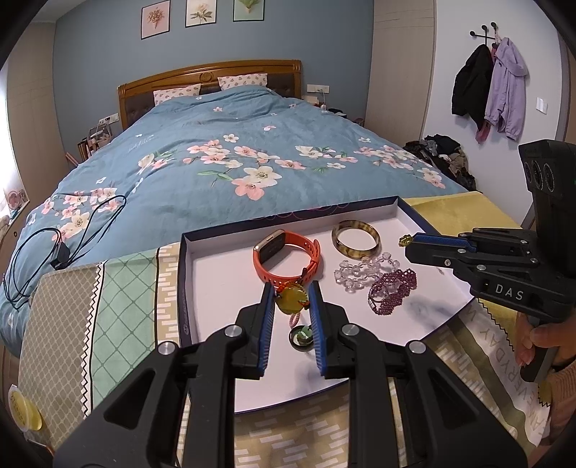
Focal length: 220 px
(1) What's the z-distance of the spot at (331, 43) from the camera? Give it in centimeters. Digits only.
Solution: 164.9
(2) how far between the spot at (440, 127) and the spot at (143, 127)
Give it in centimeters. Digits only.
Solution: 224.7
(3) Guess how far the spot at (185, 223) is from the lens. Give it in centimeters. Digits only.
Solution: 38.9
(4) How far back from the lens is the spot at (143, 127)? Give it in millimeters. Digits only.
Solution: 1105
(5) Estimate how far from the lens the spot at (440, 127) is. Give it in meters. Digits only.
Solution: 1.397
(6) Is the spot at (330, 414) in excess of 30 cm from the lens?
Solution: no
